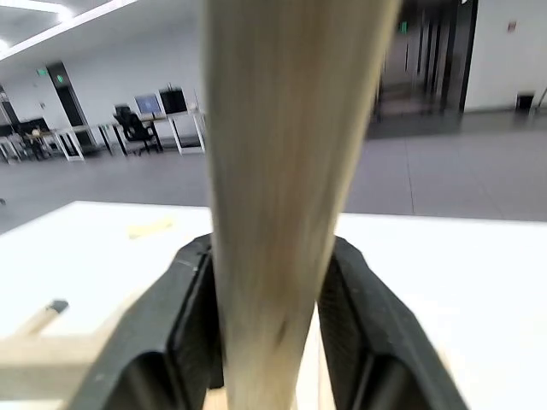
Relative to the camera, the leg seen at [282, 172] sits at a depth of 51mm.
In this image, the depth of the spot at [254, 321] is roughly 66mm.
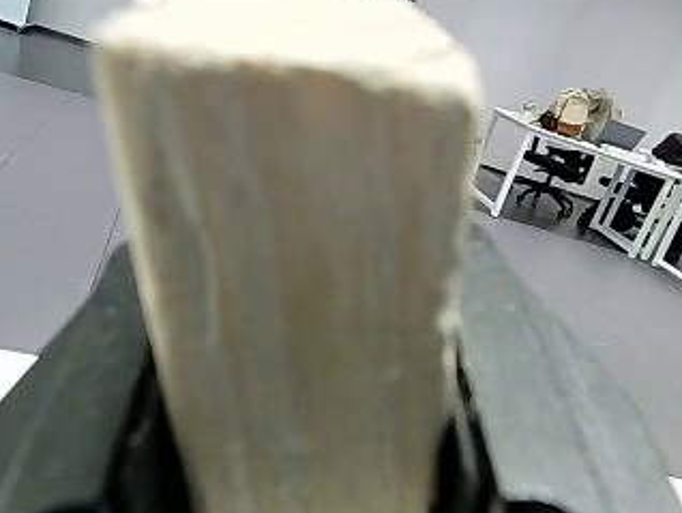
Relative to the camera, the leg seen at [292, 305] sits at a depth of 57mm.
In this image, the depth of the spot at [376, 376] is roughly 59mm.
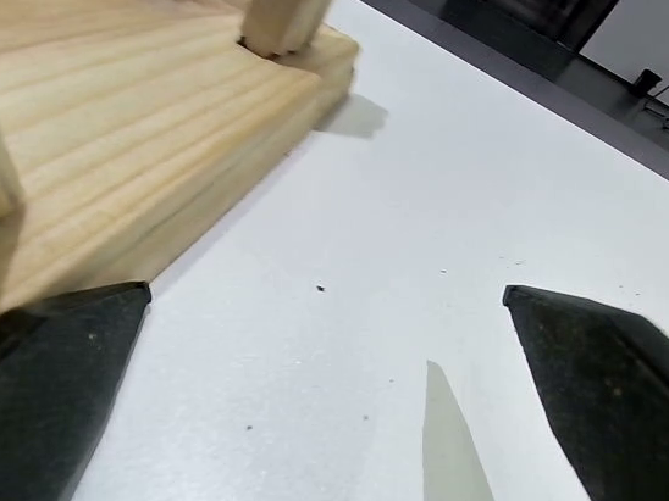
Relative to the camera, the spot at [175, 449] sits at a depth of 78mm.
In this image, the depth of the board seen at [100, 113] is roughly 103mm.
